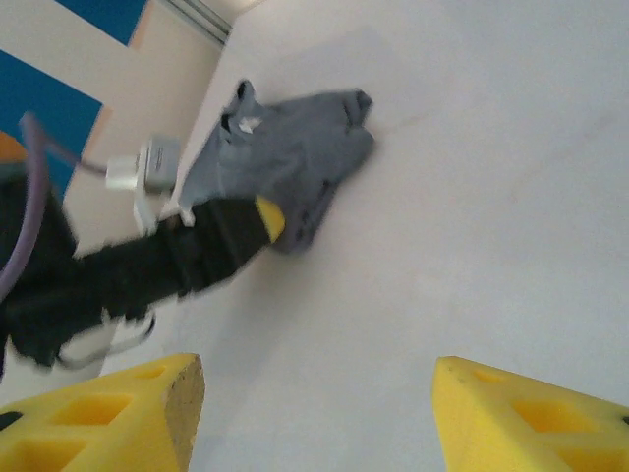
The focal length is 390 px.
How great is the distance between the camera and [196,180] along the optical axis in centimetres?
48.1

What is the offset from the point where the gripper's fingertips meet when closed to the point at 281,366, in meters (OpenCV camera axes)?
(-0.028, 0.077, 0.235)

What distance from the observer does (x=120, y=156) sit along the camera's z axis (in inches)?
25.60

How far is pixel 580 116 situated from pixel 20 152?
0.676m

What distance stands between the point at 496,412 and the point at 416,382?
191 millimetres

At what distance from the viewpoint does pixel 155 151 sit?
1.003ft

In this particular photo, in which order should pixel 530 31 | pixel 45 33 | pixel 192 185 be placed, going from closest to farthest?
pixel 530 31 < pixel 192 185 < pixel 45 33

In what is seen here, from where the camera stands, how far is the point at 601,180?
20.8 cm

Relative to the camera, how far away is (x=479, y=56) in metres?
0.292

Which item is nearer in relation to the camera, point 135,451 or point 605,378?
point 135,451

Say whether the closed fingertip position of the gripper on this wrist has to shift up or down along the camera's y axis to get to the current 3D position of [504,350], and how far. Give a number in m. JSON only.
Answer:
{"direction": "down", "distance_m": 0.030}

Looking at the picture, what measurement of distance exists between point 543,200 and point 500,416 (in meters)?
0.199

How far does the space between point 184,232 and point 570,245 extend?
245 mm

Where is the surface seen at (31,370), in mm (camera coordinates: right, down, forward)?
(-434, 207, 591)

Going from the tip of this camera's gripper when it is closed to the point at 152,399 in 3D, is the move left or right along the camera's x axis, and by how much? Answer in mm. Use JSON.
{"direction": "left", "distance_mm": 30}

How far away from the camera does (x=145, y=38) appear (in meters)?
0.665

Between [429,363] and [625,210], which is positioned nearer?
[625,210]

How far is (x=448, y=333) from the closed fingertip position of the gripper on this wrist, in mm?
169

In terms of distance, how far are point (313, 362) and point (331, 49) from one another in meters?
0.342

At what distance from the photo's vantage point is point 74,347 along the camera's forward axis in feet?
2.047

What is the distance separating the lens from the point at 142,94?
668 mm

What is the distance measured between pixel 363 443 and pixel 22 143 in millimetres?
616

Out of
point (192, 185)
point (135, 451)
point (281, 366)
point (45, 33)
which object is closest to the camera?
point (135, 451)

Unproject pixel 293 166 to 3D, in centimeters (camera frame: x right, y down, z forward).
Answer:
(-1.8, -6.4, 35.7)

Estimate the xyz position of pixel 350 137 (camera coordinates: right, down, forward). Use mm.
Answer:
(33, -86, 334)

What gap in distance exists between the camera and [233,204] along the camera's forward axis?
29.3cm

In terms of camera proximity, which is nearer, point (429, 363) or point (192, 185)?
point (429, 363)
